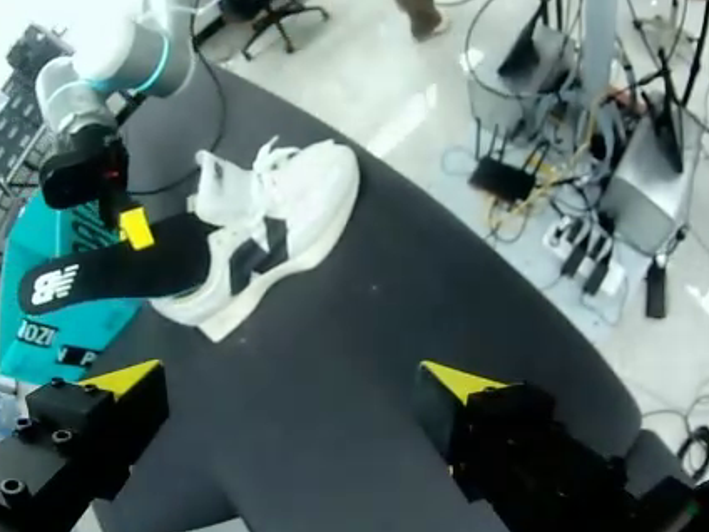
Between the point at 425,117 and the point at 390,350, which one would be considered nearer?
the point at 390,350

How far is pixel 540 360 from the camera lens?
28.5 centimetres

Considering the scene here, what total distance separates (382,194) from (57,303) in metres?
0.377

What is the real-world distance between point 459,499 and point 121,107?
11.432 ft

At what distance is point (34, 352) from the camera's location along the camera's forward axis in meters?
0.379

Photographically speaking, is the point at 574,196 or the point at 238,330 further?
the point at 574,196

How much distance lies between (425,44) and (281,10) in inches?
43.92

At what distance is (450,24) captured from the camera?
1.560 m

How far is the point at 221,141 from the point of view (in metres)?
0.563

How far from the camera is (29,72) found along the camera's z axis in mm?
1407

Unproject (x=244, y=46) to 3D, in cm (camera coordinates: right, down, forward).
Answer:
(-77.6, -166.1, 220.1)

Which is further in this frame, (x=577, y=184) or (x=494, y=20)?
(x=494, y=20)

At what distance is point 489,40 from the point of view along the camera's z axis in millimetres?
1417

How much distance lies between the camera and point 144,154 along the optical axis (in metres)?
0.665

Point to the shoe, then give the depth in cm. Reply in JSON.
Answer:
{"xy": [278, 216], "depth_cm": 36.1}

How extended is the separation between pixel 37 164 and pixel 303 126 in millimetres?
3303

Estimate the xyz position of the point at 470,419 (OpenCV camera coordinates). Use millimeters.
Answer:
(31, 40, 83)

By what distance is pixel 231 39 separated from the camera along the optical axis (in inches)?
93.06
